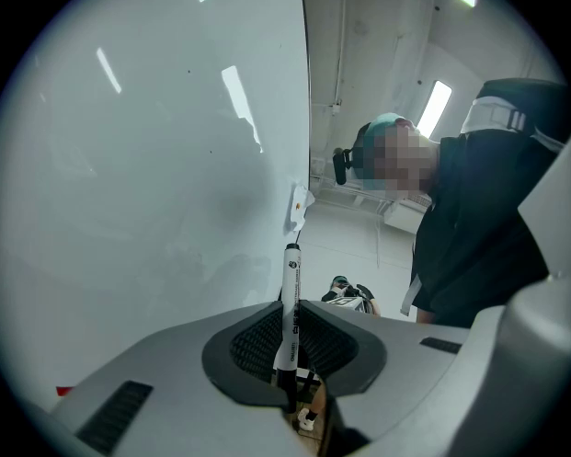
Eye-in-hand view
[request] I want to know how far the point at 209,344 is from the camera. Tell me briefly.
[reply] Maybe 1.8 in.
[request] I want to know how far the point at 408,255 is from the camera. Tell me briefly.
[reply] Maybe 78.3 in.
[request] I want to know how far the point at 256,204 is from the camera. Tell me briefly.
[reply] Maybe 9.6 in.
[request] I want to know how far the point at 184,140 is from the camera. Tell me briefly.
[reply] Maybe 3.6 in.
